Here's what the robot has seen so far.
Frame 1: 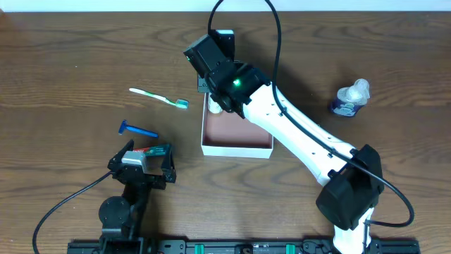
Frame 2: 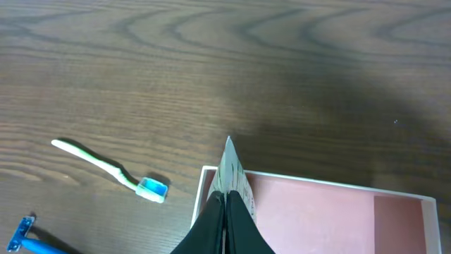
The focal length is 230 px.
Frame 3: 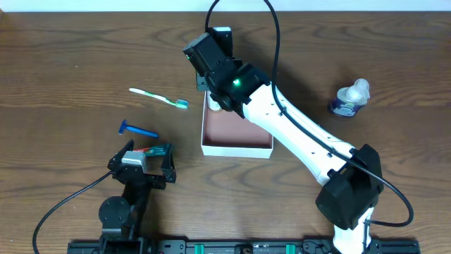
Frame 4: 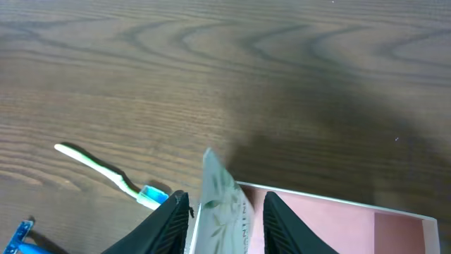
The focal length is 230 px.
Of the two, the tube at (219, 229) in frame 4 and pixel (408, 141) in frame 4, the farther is pixel (408, 141) in frame 4.
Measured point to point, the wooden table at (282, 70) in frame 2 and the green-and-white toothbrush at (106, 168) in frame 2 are 276 mm apart.
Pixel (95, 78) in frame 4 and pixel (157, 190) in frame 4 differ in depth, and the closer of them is pixel (157, 190) in frame 4.
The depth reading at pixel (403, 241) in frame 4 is 210 mm.
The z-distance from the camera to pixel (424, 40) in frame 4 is 325 mm.
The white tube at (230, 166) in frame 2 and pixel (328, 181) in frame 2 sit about 223 mm from each other.
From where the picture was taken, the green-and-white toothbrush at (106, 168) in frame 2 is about 305 mm away.
